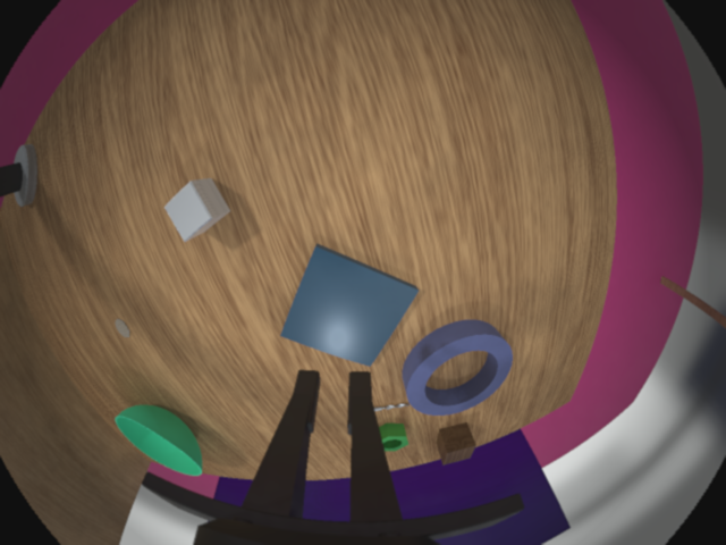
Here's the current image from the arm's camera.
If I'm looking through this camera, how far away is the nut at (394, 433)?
Around 25.2 cm.
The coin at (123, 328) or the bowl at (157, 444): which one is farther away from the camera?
The bowl, it's more distant.
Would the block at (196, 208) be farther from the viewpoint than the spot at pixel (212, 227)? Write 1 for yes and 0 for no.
0
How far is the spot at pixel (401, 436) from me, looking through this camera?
About 24.9 cm.
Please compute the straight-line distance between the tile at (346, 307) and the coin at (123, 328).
27.1 cm or so.
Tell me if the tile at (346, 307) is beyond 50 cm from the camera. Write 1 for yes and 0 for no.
0
